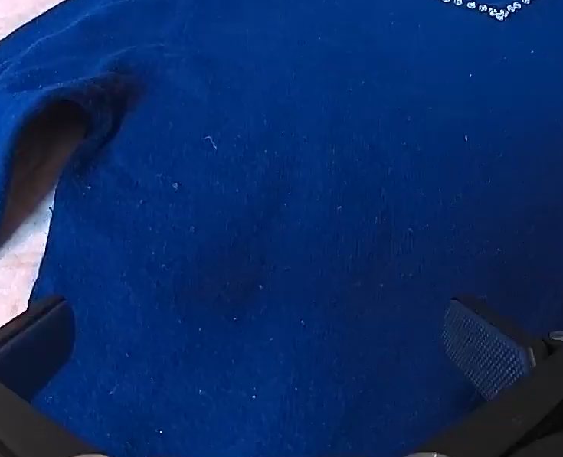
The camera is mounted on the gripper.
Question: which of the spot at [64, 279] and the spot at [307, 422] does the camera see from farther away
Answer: spot at [64, 279]

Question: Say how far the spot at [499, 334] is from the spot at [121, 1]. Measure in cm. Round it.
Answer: 29

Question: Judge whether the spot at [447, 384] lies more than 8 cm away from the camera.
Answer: yes

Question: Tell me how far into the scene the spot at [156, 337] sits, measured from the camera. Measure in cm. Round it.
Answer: 19

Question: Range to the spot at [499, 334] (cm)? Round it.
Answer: 11

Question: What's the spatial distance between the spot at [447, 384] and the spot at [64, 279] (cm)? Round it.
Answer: 14

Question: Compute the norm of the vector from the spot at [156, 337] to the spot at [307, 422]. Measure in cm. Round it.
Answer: 6

